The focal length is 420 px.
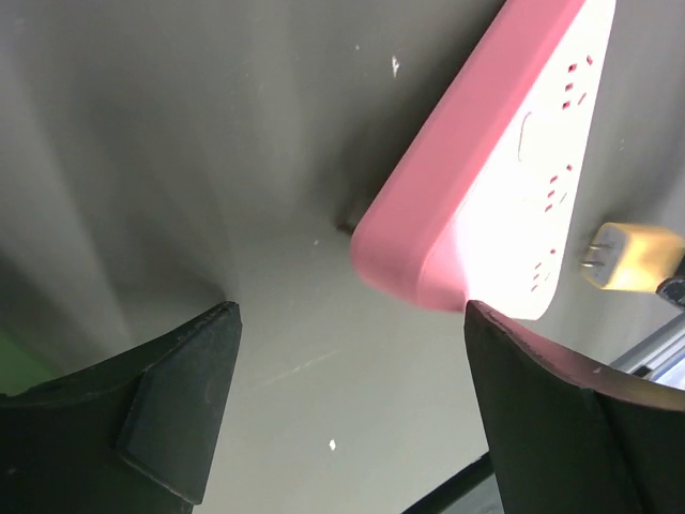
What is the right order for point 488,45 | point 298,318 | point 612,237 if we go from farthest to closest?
1. point 612,237
2. point 298,318
3. point 488,45

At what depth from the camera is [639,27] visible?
212 millimetres

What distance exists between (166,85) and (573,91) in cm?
13.9

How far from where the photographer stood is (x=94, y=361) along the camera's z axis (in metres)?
0.13

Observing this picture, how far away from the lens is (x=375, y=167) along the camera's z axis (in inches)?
6.35

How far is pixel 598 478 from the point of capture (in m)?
0.07

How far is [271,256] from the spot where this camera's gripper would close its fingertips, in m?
0.04

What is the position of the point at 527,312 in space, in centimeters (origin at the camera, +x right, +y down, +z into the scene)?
(8.7, 2.6, 20.3)

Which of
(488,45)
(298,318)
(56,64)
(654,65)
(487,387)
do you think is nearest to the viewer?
(56,64)

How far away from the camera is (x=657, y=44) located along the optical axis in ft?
0.75

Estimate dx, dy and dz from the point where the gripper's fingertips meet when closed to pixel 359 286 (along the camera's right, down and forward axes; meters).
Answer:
(0.004, -0.007, 0.034)

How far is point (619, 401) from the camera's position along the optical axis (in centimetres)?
6.3

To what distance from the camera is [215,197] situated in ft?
0.44

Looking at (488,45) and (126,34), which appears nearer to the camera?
(126,34)

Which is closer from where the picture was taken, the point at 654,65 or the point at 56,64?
the point at 56,64

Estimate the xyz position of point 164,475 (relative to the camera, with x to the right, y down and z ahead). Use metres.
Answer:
(-0.040, 0.048, 0.091)

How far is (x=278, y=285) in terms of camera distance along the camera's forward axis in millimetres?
161

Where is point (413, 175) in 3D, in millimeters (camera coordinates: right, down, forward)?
(21, -27, 136)

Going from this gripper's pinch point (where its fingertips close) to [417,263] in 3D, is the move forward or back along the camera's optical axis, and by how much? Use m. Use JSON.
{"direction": "back", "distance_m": 0.025}

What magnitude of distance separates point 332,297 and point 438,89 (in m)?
0.09

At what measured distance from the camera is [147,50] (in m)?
0.11

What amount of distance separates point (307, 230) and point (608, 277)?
0.726 ft

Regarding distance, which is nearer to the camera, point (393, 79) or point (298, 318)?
point (393, 79)

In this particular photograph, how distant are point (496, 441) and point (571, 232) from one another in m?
0.19

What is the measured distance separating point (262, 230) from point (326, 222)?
0.03 meters

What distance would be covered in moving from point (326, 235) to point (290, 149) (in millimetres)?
37

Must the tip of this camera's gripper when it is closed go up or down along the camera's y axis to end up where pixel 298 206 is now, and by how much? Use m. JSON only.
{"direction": "up", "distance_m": 0.038}
